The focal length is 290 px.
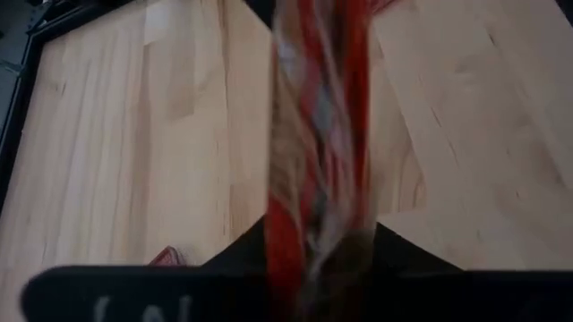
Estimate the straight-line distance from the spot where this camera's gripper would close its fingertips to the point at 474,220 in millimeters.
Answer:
185

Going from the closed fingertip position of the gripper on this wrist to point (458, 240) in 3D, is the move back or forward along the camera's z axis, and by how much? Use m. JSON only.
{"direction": "forward", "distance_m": 0.119}

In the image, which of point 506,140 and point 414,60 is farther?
point 414,60

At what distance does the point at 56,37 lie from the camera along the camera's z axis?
1.786 feet

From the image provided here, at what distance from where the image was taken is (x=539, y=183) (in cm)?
22.4

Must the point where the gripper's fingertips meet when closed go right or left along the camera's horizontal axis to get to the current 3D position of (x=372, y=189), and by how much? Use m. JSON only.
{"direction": "right", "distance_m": 0.066}

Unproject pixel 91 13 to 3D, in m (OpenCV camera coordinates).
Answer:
(-0.358, -0.273, 0.521)

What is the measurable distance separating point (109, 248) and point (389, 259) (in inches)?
14.30

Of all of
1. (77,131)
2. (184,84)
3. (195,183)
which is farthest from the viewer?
(77,131)

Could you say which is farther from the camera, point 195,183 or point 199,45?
point 199,45

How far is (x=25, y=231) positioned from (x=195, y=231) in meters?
0.272

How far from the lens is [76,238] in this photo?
355mm

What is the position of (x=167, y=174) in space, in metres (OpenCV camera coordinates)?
(-0.143, 0.013, 0.344)

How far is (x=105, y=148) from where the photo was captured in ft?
1.298

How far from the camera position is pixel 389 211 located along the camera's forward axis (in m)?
0.252

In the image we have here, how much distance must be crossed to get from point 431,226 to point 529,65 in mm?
171

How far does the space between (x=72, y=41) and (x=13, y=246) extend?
14.18 inches

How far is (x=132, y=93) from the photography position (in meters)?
0.416

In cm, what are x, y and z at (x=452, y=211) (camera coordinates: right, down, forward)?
(13.5, 3.9, 23.7)

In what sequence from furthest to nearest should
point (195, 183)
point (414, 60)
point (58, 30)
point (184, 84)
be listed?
point (58, 30), point (184, 84), point (195, 183), point (414, 60)

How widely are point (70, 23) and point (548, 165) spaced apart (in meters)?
0.731

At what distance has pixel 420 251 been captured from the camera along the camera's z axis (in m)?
0.067

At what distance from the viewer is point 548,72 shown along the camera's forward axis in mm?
249

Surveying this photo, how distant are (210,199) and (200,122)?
10.3 centimetres

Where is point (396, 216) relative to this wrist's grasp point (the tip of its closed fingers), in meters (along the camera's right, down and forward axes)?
(0.082, 0.026, 0.139)

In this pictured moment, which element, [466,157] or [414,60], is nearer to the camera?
[466,157]

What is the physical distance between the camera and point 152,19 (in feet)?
1.517
